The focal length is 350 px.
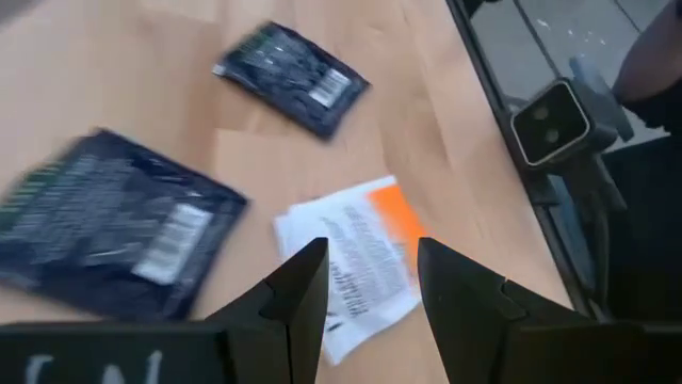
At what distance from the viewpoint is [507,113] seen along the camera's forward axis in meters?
0.255

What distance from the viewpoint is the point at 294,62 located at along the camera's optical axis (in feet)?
0.663

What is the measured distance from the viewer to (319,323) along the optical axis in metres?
0.088

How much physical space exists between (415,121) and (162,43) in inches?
5.99

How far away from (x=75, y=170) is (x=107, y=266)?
41 millimetres

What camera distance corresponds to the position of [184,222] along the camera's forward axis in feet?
0.446

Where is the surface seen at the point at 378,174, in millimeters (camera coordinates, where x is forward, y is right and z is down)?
(190, 19, -11)

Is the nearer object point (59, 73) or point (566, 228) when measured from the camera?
point (59, 73)

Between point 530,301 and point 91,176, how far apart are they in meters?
0.150

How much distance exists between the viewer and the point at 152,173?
0.140m

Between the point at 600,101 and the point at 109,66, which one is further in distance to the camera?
the point at 600,101

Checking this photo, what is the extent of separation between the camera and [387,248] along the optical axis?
16.6 cm

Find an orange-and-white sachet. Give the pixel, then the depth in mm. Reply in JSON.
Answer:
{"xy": [357, 261], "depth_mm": 156}

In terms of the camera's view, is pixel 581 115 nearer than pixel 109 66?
No

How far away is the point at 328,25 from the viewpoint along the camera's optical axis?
0.242m

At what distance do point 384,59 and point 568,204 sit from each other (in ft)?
0.509

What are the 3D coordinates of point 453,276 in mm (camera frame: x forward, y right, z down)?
(78, 25, 18)

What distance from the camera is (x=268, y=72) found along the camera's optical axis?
19.1cm
